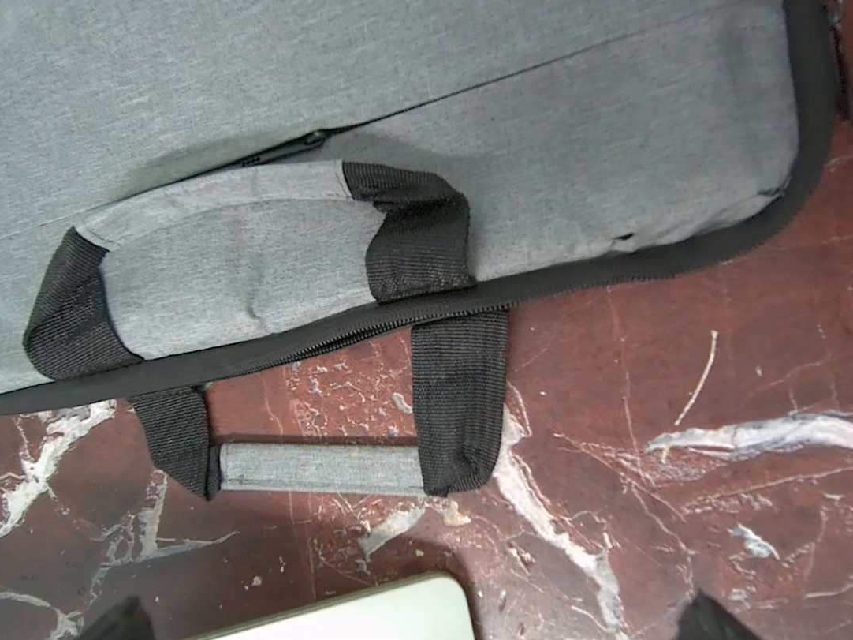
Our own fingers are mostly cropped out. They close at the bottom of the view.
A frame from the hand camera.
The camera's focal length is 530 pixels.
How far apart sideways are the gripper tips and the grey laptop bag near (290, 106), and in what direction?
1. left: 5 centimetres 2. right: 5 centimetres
1.
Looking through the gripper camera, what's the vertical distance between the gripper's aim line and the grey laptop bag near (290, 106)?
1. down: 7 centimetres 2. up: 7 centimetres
2.
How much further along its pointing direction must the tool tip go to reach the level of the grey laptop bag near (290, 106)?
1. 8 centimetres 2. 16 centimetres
2.
